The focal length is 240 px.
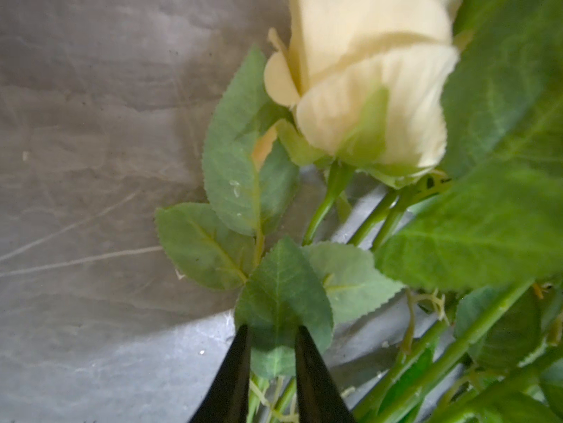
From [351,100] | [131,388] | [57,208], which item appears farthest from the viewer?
[131,388]

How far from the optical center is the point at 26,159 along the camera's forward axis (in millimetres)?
77

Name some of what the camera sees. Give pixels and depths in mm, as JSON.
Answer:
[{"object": "cream rose", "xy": [368, 91], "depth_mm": 59}]

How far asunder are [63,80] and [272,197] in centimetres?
8.2

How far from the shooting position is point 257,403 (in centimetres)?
11.0

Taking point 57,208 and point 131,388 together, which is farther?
point 131,388

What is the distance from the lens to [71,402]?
3.84 inches

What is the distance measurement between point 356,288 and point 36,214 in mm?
119

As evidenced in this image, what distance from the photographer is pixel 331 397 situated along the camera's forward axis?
0.062 meters

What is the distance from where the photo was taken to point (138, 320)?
9.9cm

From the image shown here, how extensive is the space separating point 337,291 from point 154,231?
0.075 m

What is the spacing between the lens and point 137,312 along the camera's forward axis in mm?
98

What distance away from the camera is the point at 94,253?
3.49 inches

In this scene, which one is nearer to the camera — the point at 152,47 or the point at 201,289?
the point at 152,47

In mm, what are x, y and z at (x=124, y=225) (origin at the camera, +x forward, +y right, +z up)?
(90, -62, -5)

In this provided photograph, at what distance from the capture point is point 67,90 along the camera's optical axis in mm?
76

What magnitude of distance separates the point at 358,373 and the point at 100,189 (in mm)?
155

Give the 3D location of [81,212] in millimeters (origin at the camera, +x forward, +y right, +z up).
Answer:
(85, -75, 0)
